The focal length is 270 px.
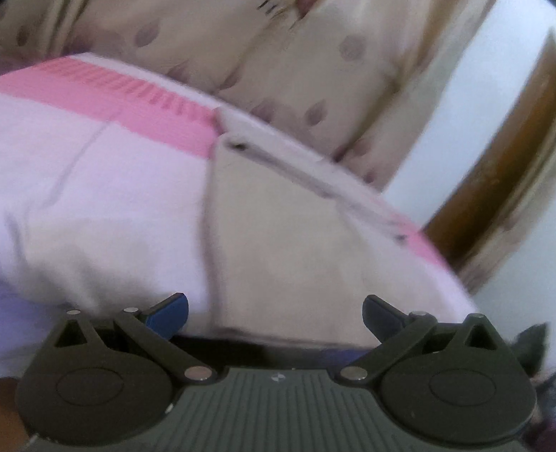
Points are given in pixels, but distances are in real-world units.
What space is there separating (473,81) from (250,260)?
1.04 metres

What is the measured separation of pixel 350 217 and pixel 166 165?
31.5cm

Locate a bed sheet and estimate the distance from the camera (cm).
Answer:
(102, 180), 18.0 cm

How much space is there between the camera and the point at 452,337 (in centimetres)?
7.4

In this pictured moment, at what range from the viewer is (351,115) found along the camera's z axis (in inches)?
28.11

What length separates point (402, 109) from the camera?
0.71 metres

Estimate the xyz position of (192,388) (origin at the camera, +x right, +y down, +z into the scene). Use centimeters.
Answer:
(-2.0, 3.8, 5.2)

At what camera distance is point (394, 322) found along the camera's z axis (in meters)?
0.10

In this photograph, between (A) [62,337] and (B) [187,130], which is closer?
(A) [62,337]

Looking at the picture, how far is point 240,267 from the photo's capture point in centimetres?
19.4

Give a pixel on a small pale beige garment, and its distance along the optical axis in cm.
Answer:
(281,245), 25.3 cm

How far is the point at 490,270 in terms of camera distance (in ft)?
3.95

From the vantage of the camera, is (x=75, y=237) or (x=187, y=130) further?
(x=187, y=130)

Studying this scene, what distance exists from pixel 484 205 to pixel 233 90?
1322 millimetres

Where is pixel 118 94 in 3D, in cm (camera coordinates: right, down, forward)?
(-24.7, -20.5, 32.5)

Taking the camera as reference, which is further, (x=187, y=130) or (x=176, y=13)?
(x=176, y=13)

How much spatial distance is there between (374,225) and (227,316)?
0.43m

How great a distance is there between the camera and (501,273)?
1174 millimetres

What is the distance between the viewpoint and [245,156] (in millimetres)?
374
